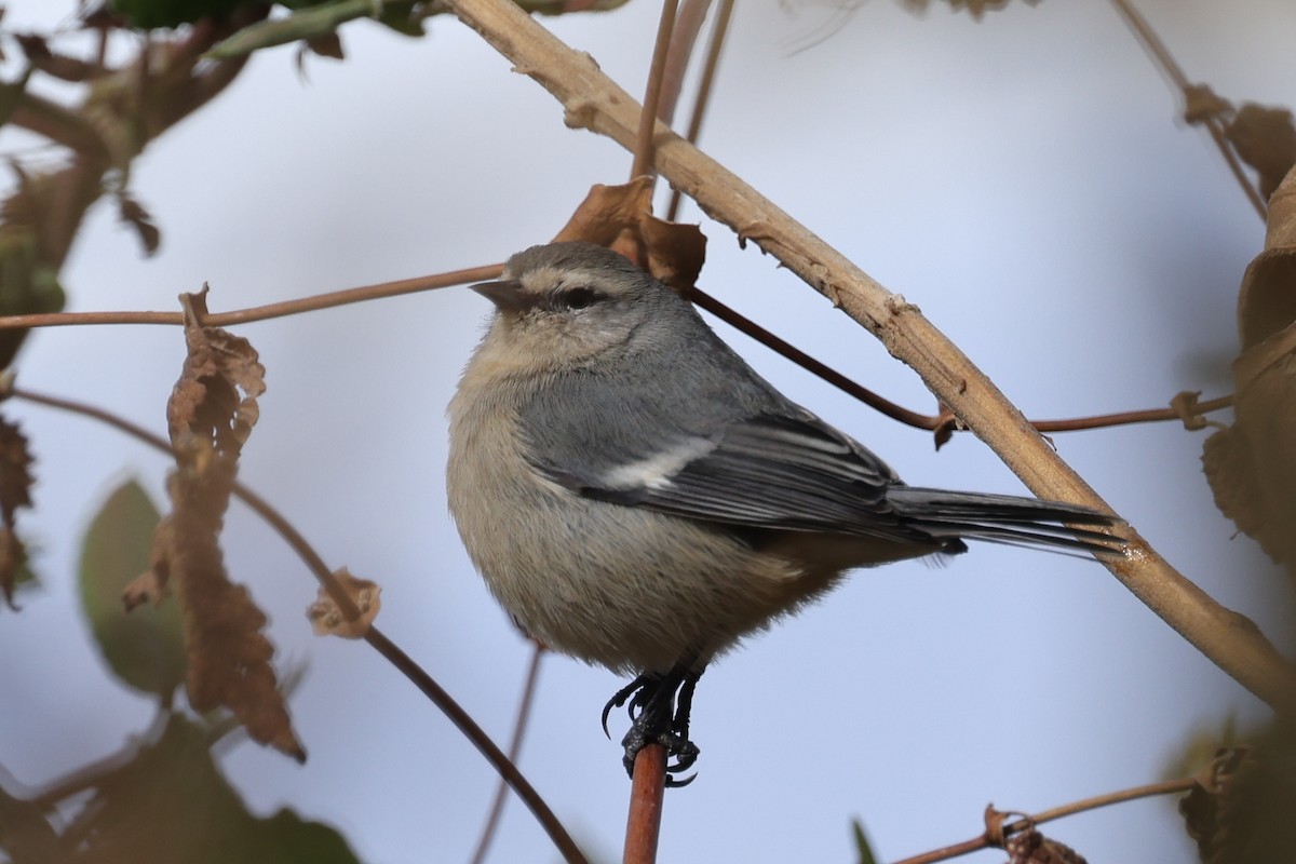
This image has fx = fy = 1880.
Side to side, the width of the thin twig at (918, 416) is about 3 millimetres.
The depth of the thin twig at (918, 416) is 325 millimetres.
